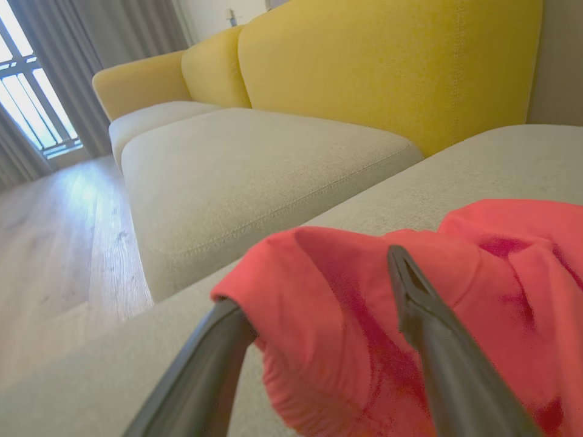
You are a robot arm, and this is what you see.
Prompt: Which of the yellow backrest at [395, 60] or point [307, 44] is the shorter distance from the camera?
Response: the yellow backrest at [395, 60]

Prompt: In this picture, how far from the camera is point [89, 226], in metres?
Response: 1.598 metres

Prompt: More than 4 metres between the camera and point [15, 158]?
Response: no

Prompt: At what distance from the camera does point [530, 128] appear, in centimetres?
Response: 43.4 centimetres

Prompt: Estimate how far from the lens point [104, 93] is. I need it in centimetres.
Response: 229.9 centimetres

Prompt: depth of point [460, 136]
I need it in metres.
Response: 0.591 metres

